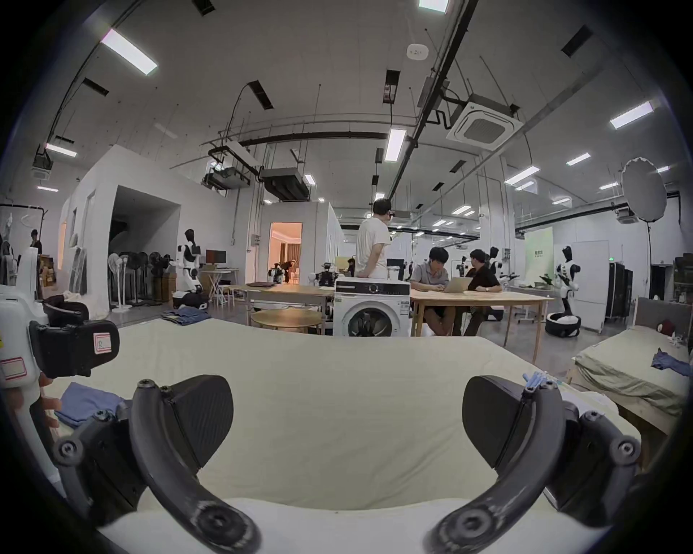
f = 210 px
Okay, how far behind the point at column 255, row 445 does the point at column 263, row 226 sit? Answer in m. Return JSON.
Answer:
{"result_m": 6.14}
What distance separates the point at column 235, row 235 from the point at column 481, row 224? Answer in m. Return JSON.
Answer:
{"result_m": 8.11}
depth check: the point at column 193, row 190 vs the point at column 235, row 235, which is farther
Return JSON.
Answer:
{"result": "point at column 235, row 235"}
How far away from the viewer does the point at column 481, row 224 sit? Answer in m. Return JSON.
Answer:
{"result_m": 5.89}
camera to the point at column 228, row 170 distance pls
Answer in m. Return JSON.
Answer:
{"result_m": 4.51}
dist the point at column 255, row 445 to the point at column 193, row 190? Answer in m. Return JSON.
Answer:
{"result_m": 5.95}
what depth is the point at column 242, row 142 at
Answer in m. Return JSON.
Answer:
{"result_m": 3.62}
